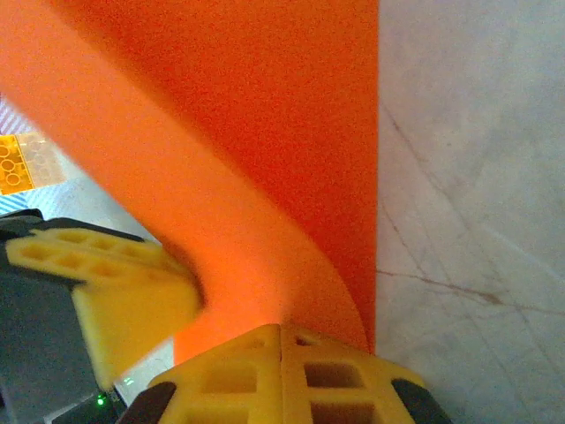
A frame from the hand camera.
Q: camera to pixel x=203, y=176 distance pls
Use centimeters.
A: 8.5
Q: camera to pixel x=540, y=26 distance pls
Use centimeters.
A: 3.1
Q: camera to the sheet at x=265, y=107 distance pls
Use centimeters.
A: 6.2
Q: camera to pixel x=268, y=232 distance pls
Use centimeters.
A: 7.4
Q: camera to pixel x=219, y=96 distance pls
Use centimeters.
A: 7.0
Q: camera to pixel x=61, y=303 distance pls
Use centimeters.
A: 9.7
